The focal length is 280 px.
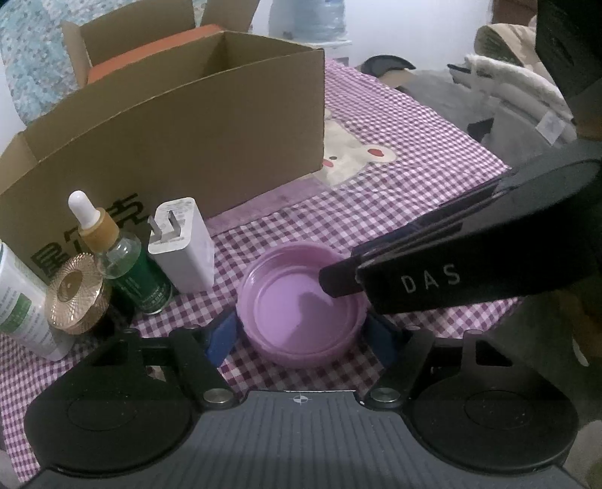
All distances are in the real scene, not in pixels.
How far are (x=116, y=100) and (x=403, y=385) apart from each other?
38.4cm

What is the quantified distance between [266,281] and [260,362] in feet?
0.151

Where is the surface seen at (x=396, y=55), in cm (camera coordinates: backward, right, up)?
(-160.6, 67.2, 137.7)

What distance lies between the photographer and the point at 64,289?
130mm

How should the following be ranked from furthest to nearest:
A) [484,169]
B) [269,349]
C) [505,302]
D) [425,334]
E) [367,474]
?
[484,169] → [505,302] → [269,349] → [425,334] → [367,474]

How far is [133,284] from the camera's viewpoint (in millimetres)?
140

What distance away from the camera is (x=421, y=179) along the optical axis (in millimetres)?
233

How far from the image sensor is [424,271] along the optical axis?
0.072 metres

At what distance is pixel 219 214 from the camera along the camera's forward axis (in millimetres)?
217

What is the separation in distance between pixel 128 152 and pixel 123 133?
1.3cm

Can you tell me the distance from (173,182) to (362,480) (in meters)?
0.188

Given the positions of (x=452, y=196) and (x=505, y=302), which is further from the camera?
(x=452, y=196)

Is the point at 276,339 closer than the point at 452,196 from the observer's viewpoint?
Yes

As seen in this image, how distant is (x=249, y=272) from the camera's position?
152 millimetres

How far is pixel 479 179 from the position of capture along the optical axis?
0.230 metres

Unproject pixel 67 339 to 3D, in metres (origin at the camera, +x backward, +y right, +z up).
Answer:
(-0.143, -0.169, -0.066)

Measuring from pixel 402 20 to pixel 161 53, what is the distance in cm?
195.6

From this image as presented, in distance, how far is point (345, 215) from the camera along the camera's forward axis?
0.692ft

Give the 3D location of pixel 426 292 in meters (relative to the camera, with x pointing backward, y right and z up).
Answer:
(-0.073, 0.035, -0.013)

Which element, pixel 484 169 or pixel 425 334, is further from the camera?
pixel 484 169

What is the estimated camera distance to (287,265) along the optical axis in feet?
0.534

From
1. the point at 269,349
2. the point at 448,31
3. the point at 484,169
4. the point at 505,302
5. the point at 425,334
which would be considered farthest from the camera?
the point at 448,31

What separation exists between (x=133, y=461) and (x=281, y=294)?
0.404 feet
